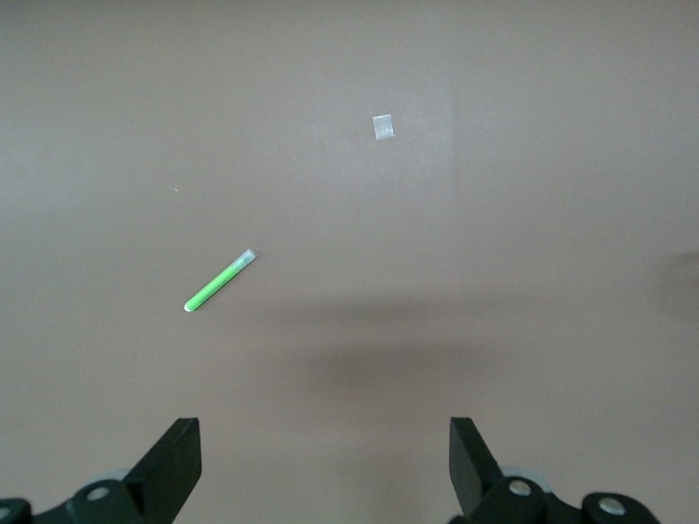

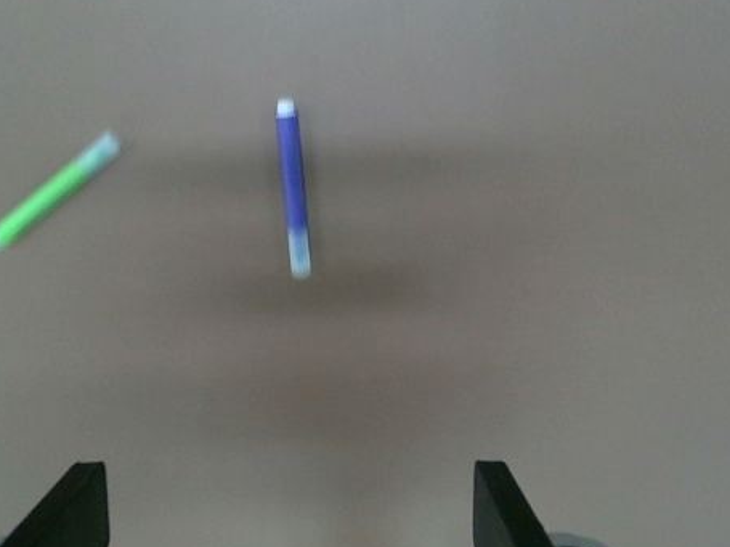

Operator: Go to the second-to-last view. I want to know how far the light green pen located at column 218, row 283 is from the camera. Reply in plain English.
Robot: Looks like 610 millimeters.
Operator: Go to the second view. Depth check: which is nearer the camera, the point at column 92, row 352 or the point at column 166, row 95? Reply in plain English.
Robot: I'd say the point at column 166, row 95.
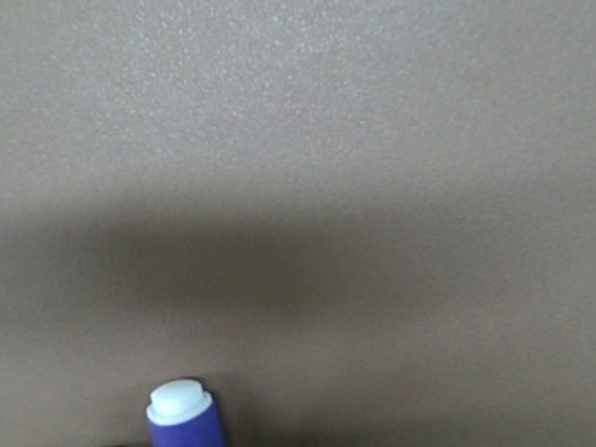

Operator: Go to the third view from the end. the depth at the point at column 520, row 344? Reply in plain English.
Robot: Its depth is about 585 millimeters.
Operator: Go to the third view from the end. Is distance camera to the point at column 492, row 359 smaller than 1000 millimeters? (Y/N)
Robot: Y
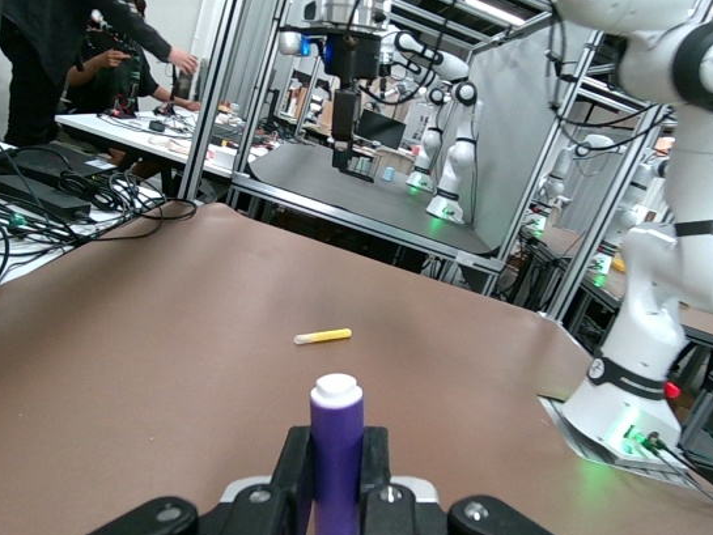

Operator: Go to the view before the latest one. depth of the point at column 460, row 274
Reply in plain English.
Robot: It's 151 millimeters away.
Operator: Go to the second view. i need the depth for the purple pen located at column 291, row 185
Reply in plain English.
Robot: Approximately 468 millimeters.
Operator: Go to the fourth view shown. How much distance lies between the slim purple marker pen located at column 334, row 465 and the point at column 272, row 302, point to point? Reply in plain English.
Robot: Best guess: 886 millimeters.
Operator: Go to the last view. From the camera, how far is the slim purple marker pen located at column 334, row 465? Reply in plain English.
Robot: I'd estimate 149 millimeters.
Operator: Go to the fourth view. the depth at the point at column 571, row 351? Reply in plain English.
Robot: Roughly 1374 millimeters.
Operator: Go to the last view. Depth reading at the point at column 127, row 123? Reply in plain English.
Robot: 2384 millimeters or so.
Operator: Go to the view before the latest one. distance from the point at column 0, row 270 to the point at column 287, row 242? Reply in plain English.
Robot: Somewhere around 65 millimeters.
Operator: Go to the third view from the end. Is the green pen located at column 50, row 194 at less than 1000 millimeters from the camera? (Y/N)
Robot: Y
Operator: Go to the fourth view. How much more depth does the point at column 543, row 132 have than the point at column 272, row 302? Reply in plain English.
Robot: The point at column 543, row 132 is farther by 1268 millimeters.
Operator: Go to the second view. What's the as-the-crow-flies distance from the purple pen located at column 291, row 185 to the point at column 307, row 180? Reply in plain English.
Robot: Around 14 millimeters, point to point.
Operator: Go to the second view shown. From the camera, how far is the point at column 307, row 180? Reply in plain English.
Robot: 473 millimeters, roughly.
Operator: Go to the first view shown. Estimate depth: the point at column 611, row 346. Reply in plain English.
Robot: Estimated at 573 millimeters.
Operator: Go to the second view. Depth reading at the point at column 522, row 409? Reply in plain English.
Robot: That's 556 millimeters.
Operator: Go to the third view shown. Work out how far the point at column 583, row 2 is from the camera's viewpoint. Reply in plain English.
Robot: 146 millimeters, roughly.
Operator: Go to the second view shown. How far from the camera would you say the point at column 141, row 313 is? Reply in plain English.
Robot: Roughly 509 millimeters from the viewpoint.
